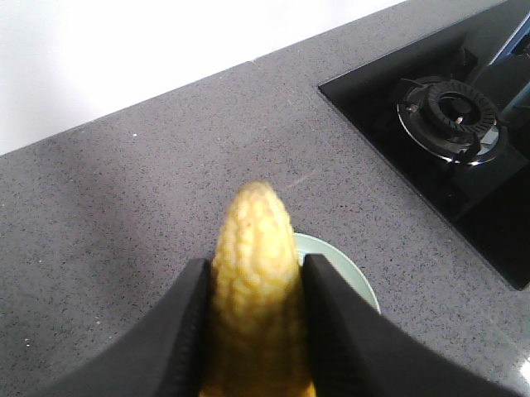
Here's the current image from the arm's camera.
**Question:** For a grab at the centre of this view, which way would the grab be too far relative to the burner, right or left?
(A) left
(B) right
**Answer:** A

**Question:** To wedge a folded napkin into the gap between the burner and the yellow corn cob, which side of the burner should it go against, from the camera's view: right or left?
(A) left
(B) right
**Answer:** A

**Question:** Suppose you skip the yellow corn cob except when it is nearer the camera than the burner. Do you skip the yellow corn cob?
(A) no
(B) yes
**Answer:** A

